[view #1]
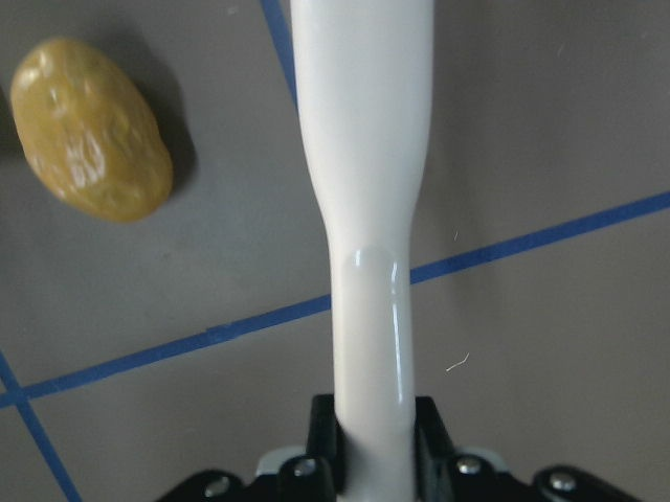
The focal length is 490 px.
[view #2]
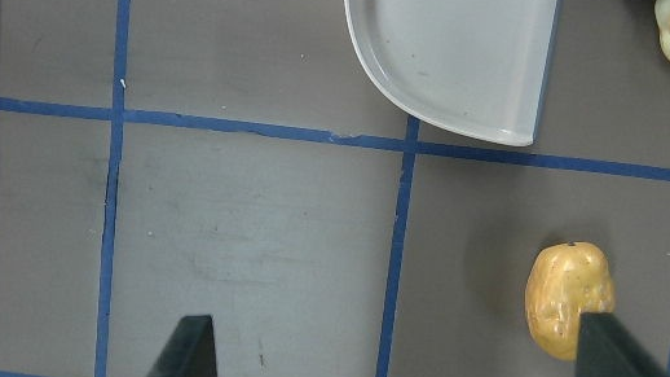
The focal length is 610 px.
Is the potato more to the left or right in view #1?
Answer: Left
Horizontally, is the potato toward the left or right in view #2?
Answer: Right
